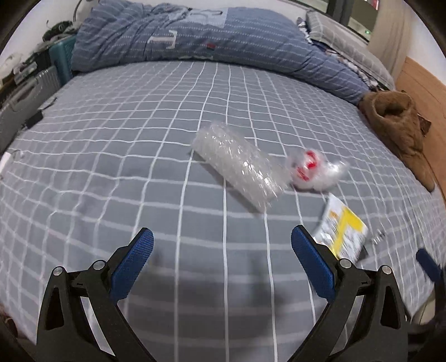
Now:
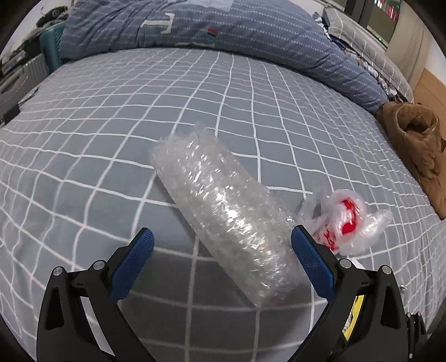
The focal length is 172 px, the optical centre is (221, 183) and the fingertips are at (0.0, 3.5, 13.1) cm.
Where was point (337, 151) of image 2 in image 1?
[313, 134]
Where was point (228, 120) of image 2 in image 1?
[233, 118]
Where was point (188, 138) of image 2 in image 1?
[210, 128]
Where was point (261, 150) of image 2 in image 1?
[257, 135]
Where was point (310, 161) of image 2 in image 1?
[292, 140]
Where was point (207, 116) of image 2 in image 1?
[218, 116]
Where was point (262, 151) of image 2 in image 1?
[258, 135]
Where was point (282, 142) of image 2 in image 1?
[271, 129]
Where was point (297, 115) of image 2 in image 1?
[282, 111]
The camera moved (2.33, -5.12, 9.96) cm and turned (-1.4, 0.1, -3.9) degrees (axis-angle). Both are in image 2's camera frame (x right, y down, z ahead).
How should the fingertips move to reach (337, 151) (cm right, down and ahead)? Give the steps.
Same point in image 1: (313, 134)
Lens distortion: too large to triangulate
Depth by eye ≈ 23.3 cm
Right of the camera ≈ 19.1 cm
Down from the camera ≈ -5.2 cm
From the fingertips = (right, down, depth) - fingertips = (19.1, -5.2, 23.3) - (0.0, 3.5, 13.1) = (19.1, -8.7, 10.2) cm
If I closed now, would that point be between the fingertips? no
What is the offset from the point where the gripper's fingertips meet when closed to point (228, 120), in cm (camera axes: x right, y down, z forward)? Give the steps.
Same point in image 1: (233, 118)
Lens distortion: small
Corrected for the turn = (233, 118) rotated by (1.4, -0.1, 3.9) degrees = (237, 114)
Disparity in x = 237 - 228 = 9 px, too small to triangulate
Depth by eye ≈ 22.0 cm
Right of the camera ≈ 0.9 cm
Down from the camera ≈ -8.4 cm
From the fingertips = (right, down, depth) - fingertips = (0.9, -8.4, 22.0) - (0.0, 3.5, 13.1) = (0.9, -11.9, 8.9) cm
If I closed now, would that point be between the fingertips? no
